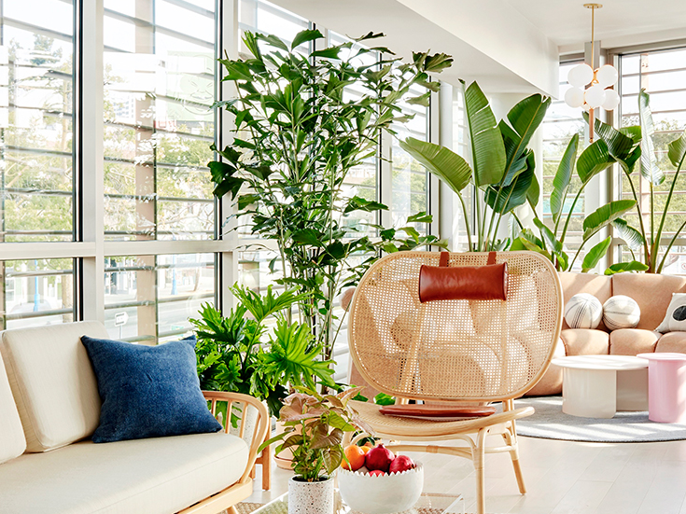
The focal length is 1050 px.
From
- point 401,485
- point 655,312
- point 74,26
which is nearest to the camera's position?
point 401,485

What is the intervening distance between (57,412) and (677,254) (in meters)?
6.12

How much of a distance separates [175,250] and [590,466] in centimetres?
235

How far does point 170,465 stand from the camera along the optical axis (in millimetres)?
3517

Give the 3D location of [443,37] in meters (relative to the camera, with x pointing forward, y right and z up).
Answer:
(6.48, 0.62, 1.34)

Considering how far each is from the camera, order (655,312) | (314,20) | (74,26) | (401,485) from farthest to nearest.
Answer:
(655,312) > (314,20) > (74,26) > (401,485)

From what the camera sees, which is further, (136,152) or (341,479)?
(136,152)

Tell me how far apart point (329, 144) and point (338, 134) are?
0.09m

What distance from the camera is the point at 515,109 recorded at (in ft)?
23.1

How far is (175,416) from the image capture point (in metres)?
3.95

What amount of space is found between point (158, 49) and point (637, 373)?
358 centimetres

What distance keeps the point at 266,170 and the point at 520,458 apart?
1960 mm

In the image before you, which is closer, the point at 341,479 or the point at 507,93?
the point at 341,479

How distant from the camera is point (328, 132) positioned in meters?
5.54

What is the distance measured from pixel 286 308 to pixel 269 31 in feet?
5.57

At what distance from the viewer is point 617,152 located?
7.98 meters

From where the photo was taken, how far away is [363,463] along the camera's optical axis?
130 inches

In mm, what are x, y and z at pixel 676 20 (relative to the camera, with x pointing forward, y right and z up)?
(7927, 2581, 1850)

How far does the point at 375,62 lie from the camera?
700cm

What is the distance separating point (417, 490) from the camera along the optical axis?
328 cm

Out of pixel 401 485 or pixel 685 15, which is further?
pixel 685 15

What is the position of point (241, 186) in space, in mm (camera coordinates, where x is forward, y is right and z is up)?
(5751, -509, 370)

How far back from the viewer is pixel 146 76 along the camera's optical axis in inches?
212
